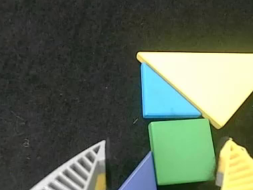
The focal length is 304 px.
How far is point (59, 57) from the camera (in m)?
0.193
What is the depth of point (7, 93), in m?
0.182
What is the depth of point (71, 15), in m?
0.204
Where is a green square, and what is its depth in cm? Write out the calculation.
Location: (181, 152)
Edge pixels: (179, 119), (185, 183)
Size in the image = √((185 − 179)² + (183 − 119)²) = 64 px
Real size ≈ 3.5 cm
Distance from the camera = focal length × real size ÷ size in the image = 304 × 3.5 ÷ 64 = 16.6 cm
